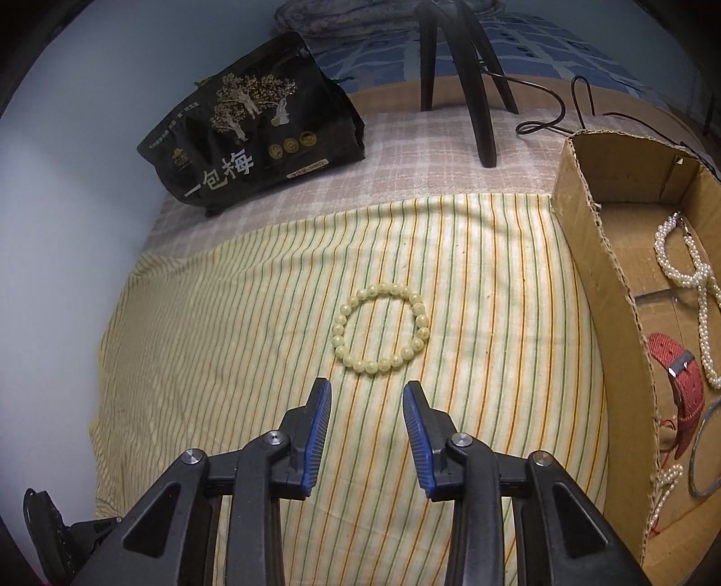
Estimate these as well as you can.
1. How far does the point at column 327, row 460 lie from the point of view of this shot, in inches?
6.0 inches.
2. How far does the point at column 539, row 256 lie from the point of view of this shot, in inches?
5.9 inches.
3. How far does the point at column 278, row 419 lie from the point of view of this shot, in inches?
6.8 inches.
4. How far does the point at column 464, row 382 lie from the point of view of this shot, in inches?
5.6 inches.
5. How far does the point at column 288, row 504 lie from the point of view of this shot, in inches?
5.8 inches.
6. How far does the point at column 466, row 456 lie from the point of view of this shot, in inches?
2.6 inches.
